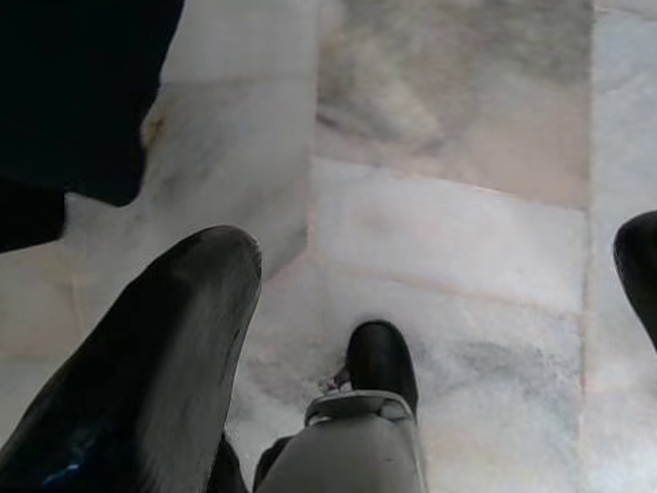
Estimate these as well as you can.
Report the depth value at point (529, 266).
58.8 centimeters
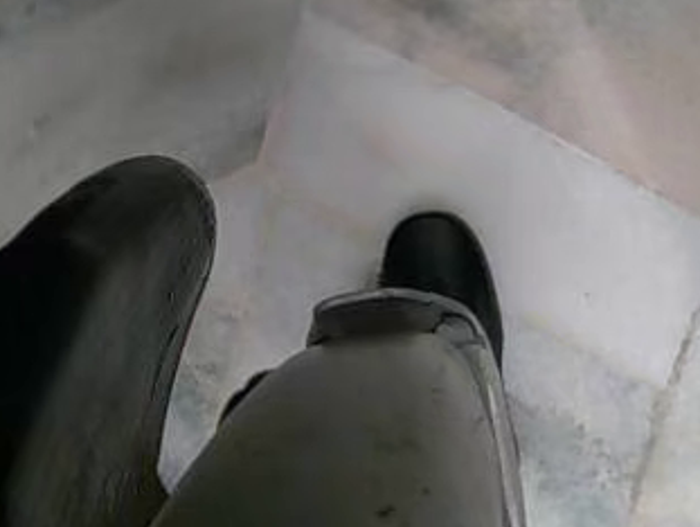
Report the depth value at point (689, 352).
59.0 centimeters
